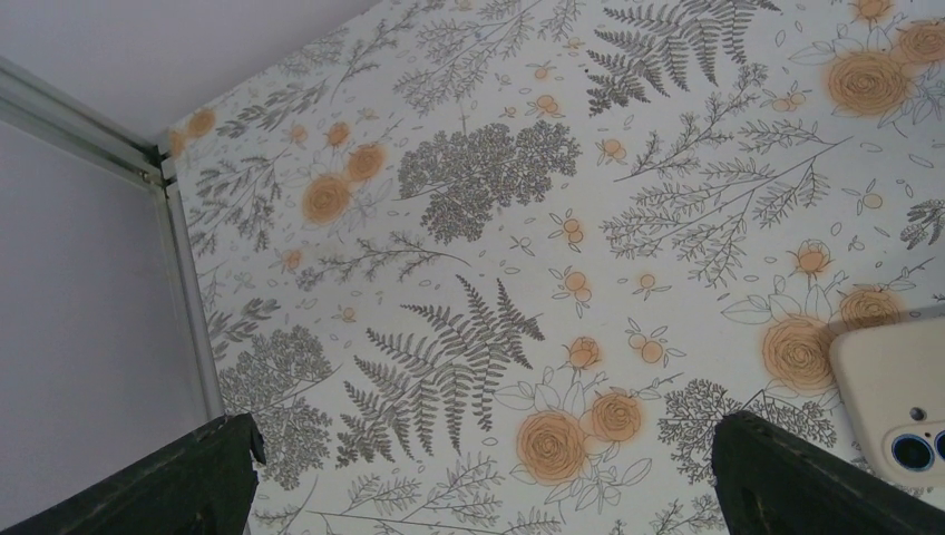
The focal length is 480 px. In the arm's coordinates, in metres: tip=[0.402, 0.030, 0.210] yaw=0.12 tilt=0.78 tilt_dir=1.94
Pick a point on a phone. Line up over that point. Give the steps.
Phone: pixel (887, 359)
Going straight down, the gripper lands at: (568, 428)
Offset right in the picture ≈ 0.166 m
Offset up in the picture ≈ 0.032 m
Picture right, in the arm's axes = (cos(yaw), sin(yaw)) = (cos(0.12), sin(0.12)) = (0.993, 0.120)
Picture up, in the arm's axes = (-sin(yaw), cos(yaw)) = (-0.120, 0.993)
Move = offset right * picture right + offset up * picture up = 0.166 * (0.993, 0.120) + 0.032 * (-0.120, 0.993) = (0.161, 0.052) m
Goal = tip + move = (0.402, 0.030) + (0.161, 0.052) = (0.563, 0.082) m
Length of the move = sqrt(0.161^2 + 0.052^2) = 0.169 m
Lined up before moving (within 0.02 m)? 0.169 >= 0.02, so no
